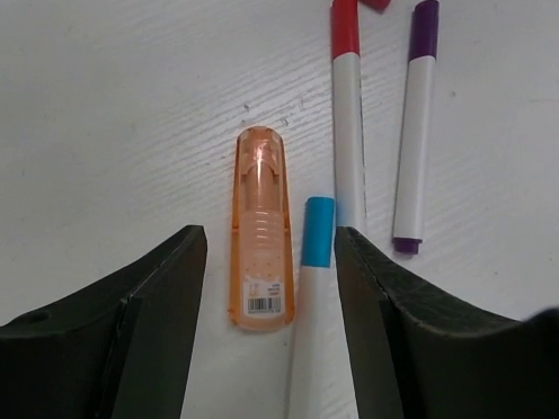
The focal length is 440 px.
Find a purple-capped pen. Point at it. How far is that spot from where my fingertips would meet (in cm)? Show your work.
Where the fingertips would meet: pixel (268, 234), depth ≈ 14.9 cm
Purple-capped pen: pixel (424, 28), depth ≈ 21.3 cm
Ahead = object depth - fingertip depth = 21.3 - 14.9 = 6.4 cm
Right of the fingertips ≈ 7.3 cm
Down from the fingertips ≈ -9.3 cm
Straight-line distance = sqrt(ahead^2 + right^2 + down^2) = sqrt(6.4^2 + 7.3^2 + (-9.3)^2) = 13.4 cm
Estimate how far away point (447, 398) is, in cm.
5.5
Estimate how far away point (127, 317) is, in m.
0.078
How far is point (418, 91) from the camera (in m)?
0.210
